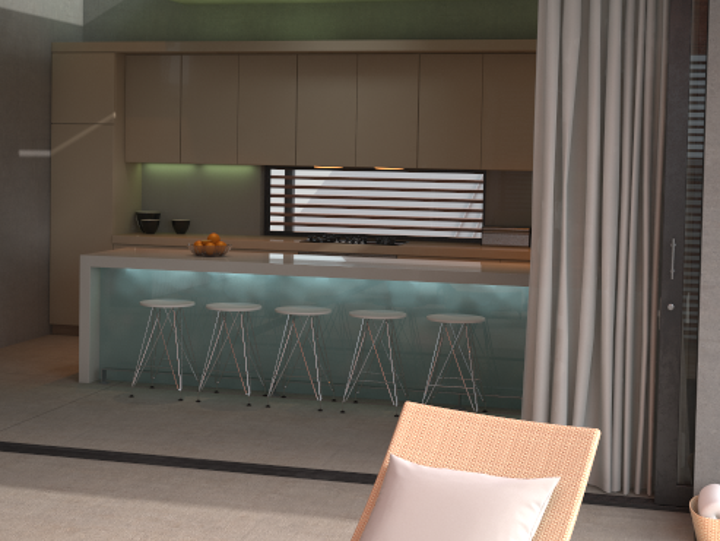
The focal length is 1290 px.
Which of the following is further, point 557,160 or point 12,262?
point 12,262

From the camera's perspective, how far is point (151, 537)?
5.58m

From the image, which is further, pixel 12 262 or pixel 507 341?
pixel 12 262

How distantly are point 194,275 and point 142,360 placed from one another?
0.72 metres

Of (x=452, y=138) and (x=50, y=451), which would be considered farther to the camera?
(x=452, y=138)

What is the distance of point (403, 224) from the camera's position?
1129 cm

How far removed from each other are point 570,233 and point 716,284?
2.83 ft

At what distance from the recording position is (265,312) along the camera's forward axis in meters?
8.87

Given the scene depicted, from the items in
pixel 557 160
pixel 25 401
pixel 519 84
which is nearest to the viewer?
pixel 557 160

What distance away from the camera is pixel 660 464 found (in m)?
6.23

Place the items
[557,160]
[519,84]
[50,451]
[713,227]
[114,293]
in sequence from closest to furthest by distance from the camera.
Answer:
1. [713,227]
2. [557,160]
3. [50,451]
4. [114,293]
5. [519,84]

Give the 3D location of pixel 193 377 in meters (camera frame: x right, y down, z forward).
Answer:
(-1.17, 0.75, 9.04)

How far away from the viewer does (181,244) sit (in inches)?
432

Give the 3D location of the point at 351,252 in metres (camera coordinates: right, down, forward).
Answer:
(-0.07, -0.15, 10.62)

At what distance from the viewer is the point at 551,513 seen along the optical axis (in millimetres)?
3947

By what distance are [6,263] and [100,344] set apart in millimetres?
1818

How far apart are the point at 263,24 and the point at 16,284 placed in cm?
311

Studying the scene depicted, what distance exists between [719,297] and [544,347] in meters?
0.95

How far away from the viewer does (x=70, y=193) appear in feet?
36.7

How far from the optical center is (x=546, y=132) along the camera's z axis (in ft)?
21.0

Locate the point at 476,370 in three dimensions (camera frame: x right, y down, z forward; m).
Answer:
(0.74, 0.63, 8.27)

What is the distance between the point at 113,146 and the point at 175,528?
19.4 ft

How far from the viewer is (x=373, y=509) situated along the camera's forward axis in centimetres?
410
